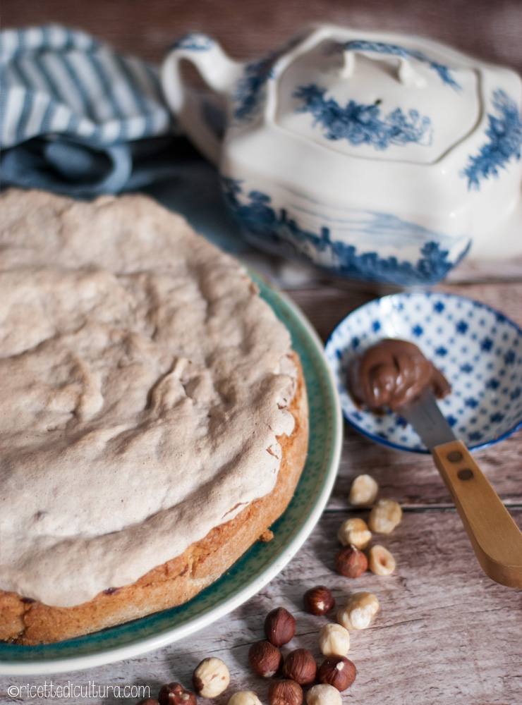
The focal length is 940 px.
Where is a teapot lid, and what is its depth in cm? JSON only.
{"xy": [377, 96], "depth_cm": 42.5}
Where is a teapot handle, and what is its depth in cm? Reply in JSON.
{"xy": [187, 97], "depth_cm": 49.5}
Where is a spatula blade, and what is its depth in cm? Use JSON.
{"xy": [427, 420], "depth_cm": 41.3}
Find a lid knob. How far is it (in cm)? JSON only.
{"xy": [384, 56], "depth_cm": 42.1}
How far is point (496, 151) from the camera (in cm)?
43.0
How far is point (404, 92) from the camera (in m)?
0.424
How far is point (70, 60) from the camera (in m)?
0.511
